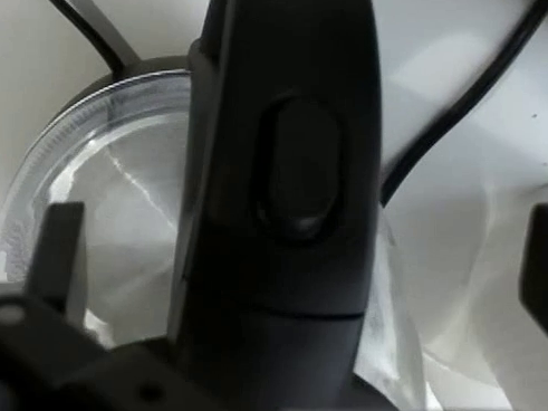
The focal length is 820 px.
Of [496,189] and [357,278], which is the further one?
[496,189]

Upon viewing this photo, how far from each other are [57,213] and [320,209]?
0.185ft

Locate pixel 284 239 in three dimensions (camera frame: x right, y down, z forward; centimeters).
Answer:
(0.2, 0.7, 17.4)

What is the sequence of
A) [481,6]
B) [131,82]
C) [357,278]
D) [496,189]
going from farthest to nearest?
[496,189]
[481,6]
[131,82]
[357,278]

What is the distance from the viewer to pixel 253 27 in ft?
0.62

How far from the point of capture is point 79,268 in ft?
0.46

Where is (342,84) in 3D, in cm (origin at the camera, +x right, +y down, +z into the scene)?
(1.5, -2.7, 18.4)

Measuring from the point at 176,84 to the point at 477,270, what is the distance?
0.19m

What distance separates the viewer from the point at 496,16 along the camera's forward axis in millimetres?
363

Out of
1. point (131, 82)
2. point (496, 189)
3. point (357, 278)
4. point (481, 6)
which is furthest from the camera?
point (496, 189)

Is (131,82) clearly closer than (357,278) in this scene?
No

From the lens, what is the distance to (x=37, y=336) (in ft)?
0.36

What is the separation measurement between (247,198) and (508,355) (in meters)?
0.27

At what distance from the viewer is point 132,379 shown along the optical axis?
0.09m

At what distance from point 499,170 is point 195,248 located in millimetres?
251

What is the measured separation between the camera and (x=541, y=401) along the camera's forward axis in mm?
374

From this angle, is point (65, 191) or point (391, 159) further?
point (391, 159)

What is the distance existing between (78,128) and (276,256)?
6.73 inches

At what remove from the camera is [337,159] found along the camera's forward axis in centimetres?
17.7

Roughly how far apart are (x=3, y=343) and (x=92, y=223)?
0.761ft

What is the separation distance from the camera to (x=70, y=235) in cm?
13.9

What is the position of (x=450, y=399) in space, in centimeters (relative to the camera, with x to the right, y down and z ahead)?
(8.9, 9.9, 45.1)

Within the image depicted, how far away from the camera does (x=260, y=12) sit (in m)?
0.19
